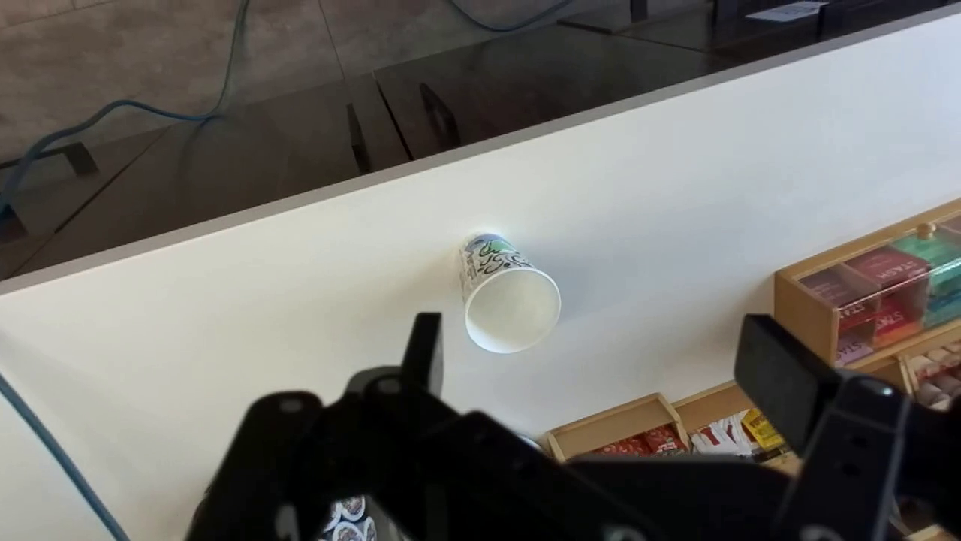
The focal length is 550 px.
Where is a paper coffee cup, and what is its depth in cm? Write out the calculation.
Location: (512, 295)
Opposite edges: (505, 241), (517, 350)
Span in pixels = √((517 - 505)² + (350 - 241)²) = 110 px
True span ≈ 10.4 cm
Depth = focal length × true span / span in pixels = 550 × 10.4 / 110 = 52.0 cm
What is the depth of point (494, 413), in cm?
68.7
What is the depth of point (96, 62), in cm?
114.3
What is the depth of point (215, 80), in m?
1.205
